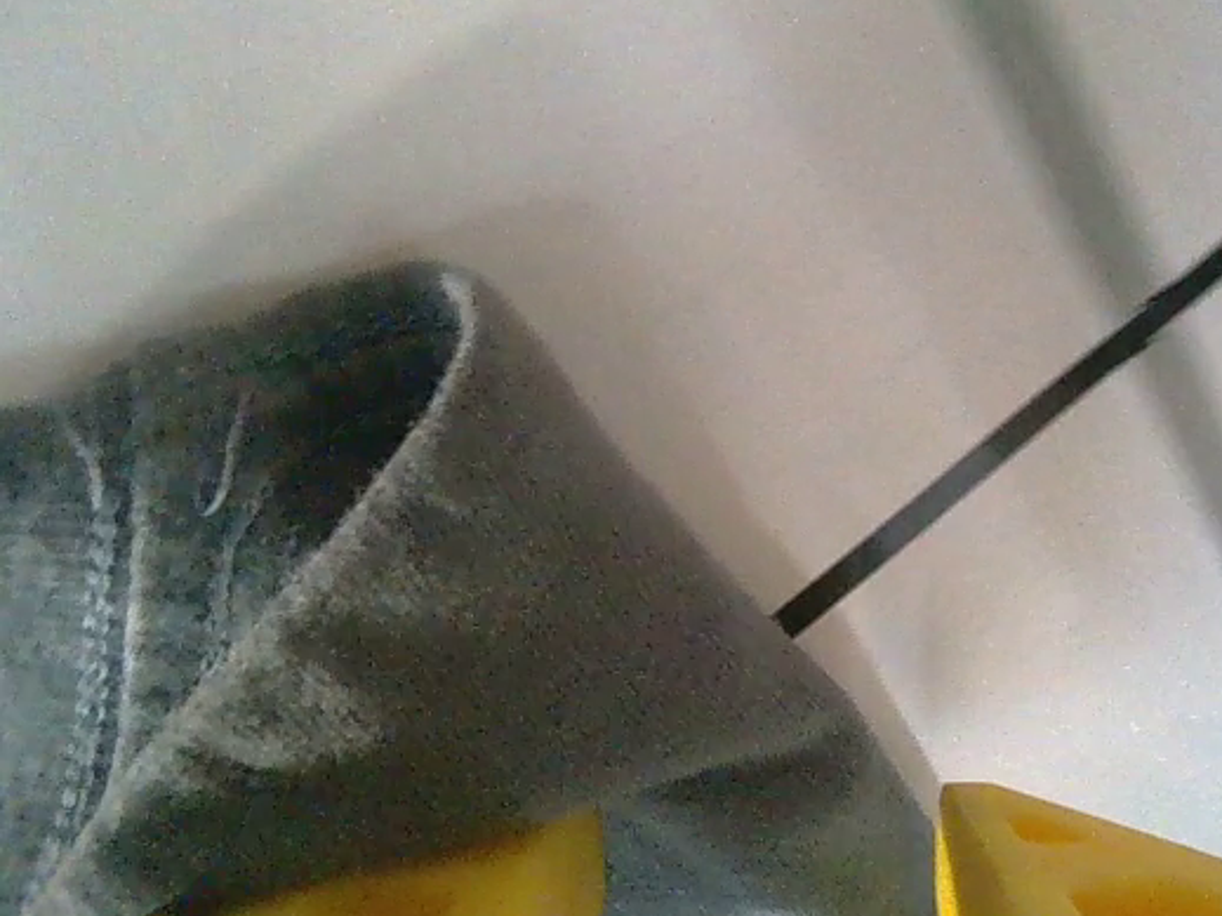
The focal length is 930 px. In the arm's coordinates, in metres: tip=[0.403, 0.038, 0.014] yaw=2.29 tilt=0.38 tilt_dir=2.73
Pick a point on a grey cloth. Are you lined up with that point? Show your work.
Grey cloth: at (347, 603)
Spot straight below the gripper: (763, 825)
Offset right in the image ~ -0.034 m
Offset up in the image ~ 0.032 m
Image right, in the arm's axes = (cos(yaw), sin(yaw)) = (cos(2.29), sin(2.29)) = (-0.659, 0.752)
Image up, in the arm's axes = (-sin(yaw), cos(yaw)) = (-0.752, -0.659)
Move = offset right * image right + offset up * image up = -0.034 * (-0.659, 0.752) + 0.032 * (-0.752, -0.659) = (-0.002, -0.047) m
Goal = tip + move = (0.403, 0.038) + (-0.002, -0.047) = (0.401, -0.009) m
Length of the move = sqrt((-0.002)**2 + (-0.047)**2) = 0.047 m
Lined up (within 0.02 m)? 0.047 >= 0.02, so no
